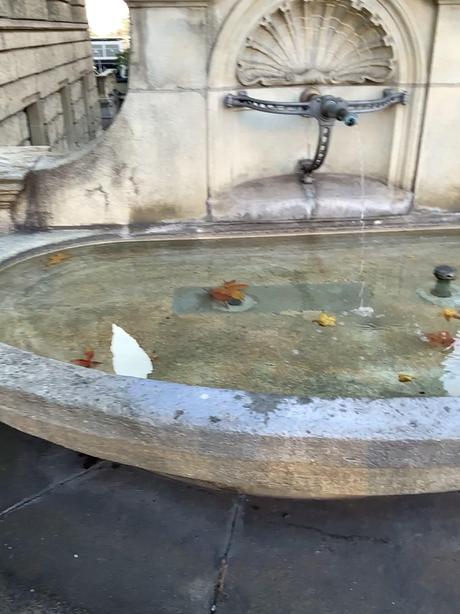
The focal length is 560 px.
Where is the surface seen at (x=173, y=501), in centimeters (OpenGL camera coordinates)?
(-21, -71, -206)

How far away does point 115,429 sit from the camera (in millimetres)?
1337

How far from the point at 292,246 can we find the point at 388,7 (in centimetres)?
104

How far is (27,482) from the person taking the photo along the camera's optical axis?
84.8 inches

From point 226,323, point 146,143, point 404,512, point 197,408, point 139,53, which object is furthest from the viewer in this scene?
point 226,323

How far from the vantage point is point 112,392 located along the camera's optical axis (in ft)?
4.45

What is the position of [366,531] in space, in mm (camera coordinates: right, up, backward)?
(468, -764, -1958)

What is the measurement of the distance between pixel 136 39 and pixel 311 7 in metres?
0.71

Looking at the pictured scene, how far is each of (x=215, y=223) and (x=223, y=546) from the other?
131 cm

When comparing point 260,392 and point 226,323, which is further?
point 226,323

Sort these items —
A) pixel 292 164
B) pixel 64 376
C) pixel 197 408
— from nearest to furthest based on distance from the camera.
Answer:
pixel 197 408 < pixel 64 376 < pixel 292 164

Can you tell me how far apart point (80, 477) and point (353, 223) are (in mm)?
1584

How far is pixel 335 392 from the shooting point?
2336 millimetres

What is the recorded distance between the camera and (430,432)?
1233 mm

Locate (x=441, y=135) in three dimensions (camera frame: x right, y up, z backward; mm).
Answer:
(904, 734, -2396)

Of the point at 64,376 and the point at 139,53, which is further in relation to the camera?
the point at 139,53

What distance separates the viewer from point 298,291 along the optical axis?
2710mm

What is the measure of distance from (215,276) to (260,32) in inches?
41.2

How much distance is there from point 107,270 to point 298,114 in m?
1.06

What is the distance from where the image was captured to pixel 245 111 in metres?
2.36

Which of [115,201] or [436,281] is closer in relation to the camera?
[115,201]

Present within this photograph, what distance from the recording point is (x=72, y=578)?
1.80 meters

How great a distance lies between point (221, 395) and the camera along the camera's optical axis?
53.2 inches
